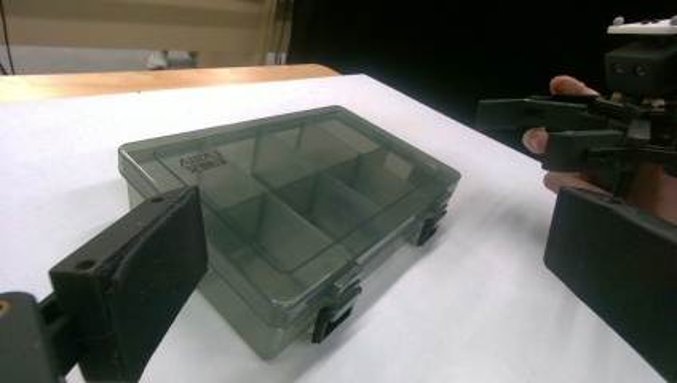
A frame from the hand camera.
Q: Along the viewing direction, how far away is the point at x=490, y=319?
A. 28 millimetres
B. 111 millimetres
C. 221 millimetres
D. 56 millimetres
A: C
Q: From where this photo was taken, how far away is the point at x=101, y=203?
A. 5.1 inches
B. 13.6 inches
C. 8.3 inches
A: C
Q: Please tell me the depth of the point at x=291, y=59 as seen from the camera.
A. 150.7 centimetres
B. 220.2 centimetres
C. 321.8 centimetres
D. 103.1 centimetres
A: A
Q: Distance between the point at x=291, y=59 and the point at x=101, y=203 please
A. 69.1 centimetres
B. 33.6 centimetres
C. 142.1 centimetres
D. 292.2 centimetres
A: C
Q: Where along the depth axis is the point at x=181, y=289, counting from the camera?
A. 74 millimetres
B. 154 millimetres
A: A
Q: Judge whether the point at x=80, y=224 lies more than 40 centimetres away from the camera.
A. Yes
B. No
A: B
